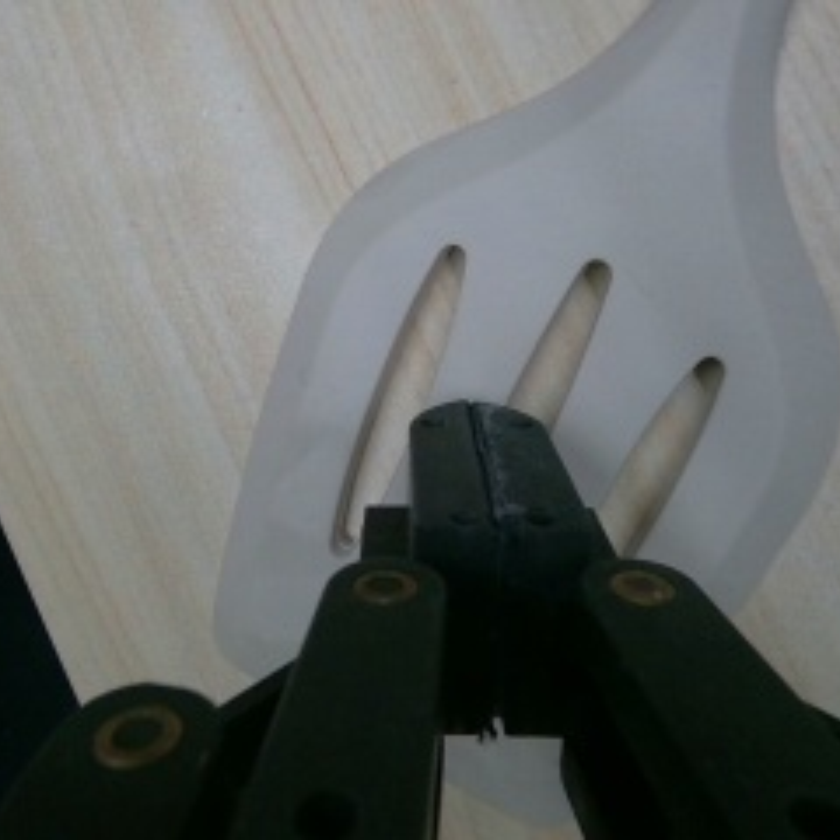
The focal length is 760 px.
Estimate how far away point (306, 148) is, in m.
0.12
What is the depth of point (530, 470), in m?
0.08
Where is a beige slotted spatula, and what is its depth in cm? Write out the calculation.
Pixel: (561, 271)
Endpoints: (279, 363), (816, 287)
Size in the image = sqrt((816 - 279)^2 + (363 - 287)^2) = 542 px
True size ≈ 7.8 cm
Distance from the camera = focal length * true size / size in the image = 760 * 7.8 / 542 = 10.9 cm
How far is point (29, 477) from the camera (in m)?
0.13
